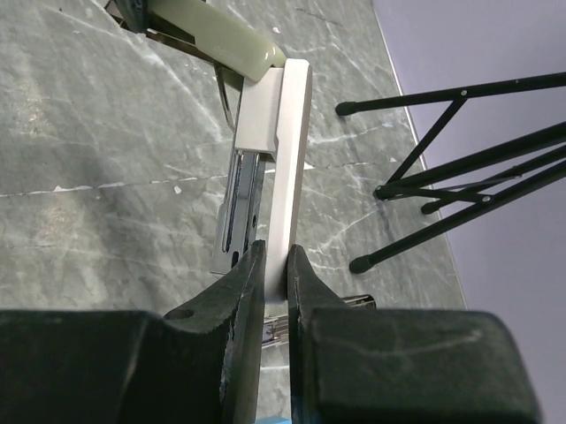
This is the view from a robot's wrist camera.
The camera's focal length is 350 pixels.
Question: What's farther from the viewpoint: pixel <334, 144> or pixel <149, 47>?
A: pixel <334, 144>
B: pixel <149, 47>
Answer: A

Question: Find the depth of pixel <165, 136>.
A: 30 centimetres
B: 13 centimetres
Answer: A

Question: Estimate the distance between the camera and pixel <431, 220>.
A: 29 centimetres
B: 57 centimetres
Answer: B

Question: I'd like the distance from the camera to pixel <128, 166>.
A: 8 centimetres
B: 27 centimetres
C: 12 centimetres
D: 18 centimetres
Answer: B

